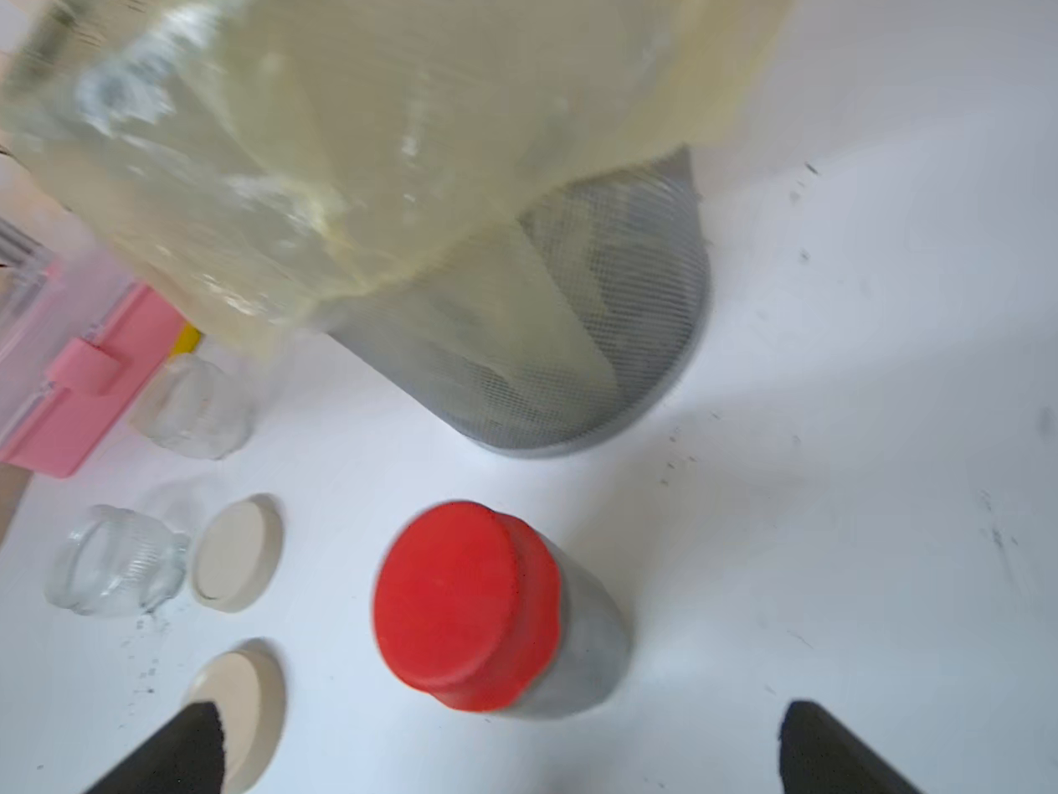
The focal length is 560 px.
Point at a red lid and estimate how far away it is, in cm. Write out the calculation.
Position in the image: (468, 586)
Edges: (384, 562), (556, 649)
Size in pixels = √((556 - 384)² + (649 - 562)²) = 193 px
Actual size ≈ 7.2 cm
Depth = focal length × actual size / size in pixels = 560 × 7.2 / 193 = 20.9 cm
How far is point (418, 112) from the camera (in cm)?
15.6
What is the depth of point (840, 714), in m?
0.24
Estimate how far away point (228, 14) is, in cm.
13.1
